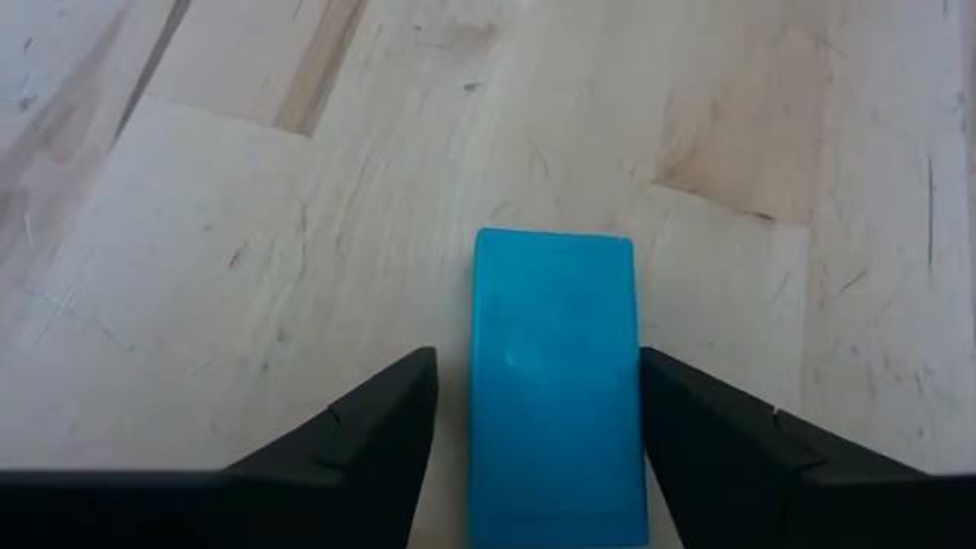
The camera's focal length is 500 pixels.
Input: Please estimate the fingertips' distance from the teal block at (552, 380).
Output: 1.5 centimetres
